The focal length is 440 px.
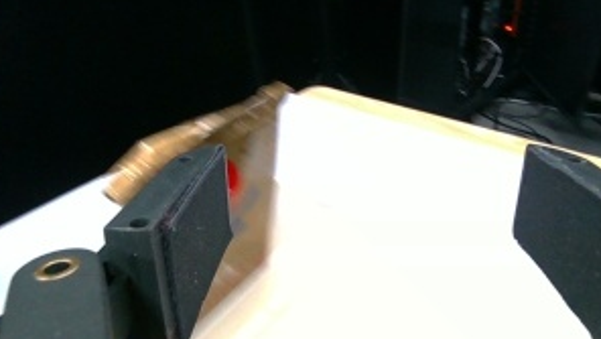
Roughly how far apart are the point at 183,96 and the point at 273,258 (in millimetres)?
1185

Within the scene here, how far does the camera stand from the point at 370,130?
0.531 m

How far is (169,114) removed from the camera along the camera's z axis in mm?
1367

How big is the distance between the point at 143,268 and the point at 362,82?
1.599 metres

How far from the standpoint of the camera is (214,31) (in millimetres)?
1372

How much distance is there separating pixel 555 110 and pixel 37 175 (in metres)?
1.871

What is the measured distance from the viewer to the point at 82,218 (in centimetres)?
45.2

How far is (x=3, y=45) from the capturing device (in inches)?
40.14

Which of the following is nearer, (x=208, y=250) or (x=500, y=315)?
(x=208, y=250)

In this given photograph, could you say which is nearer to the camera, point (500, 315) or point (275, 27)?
point (500, 315)

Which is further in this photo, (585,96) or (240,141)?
(585,96)

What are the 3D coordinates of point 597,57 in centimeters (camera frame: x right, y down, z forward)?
(95.8, -36.0, 133.4)

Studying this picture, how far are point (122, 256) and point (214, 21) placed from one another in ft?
4.567

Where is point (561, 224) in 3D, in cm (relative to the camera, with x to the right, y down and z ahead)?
(5.0, 1.1, 8.2)

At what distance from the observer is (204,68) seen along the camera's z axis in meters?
1.389

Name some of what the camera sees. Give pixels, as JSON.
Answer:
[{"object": "crinkled gold foil packet", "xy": [193, 143]}]

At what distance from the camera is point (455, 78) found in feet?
5.429

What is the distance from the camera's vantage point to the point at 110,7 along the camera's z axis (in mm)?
1152
